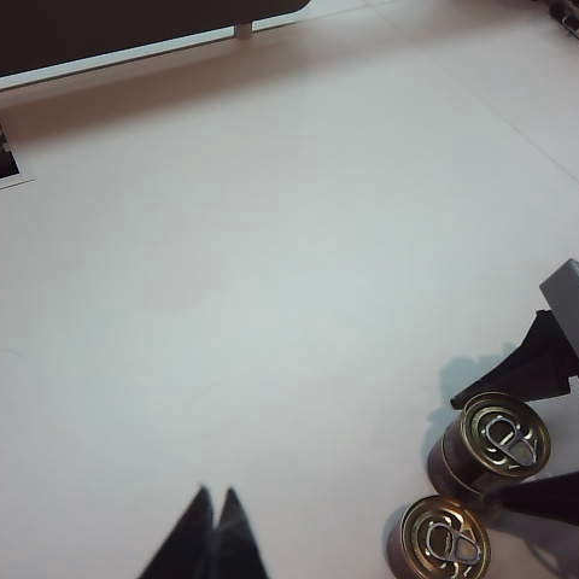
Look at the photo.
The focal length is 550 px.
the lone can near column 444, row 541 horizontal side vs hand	Right.
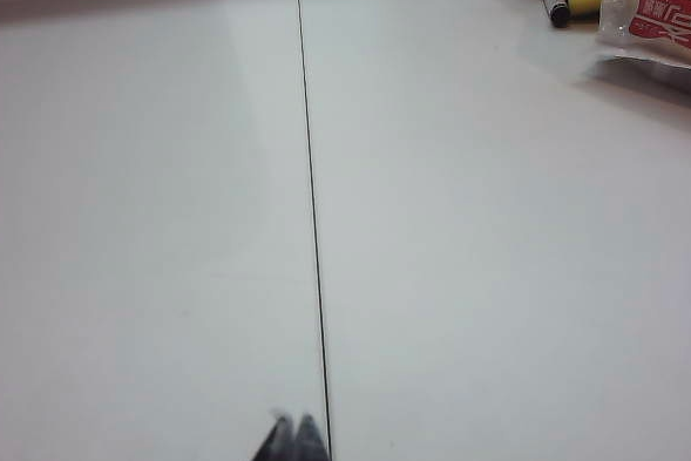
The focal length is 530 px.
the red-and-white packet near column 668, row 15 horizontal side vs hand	Right.
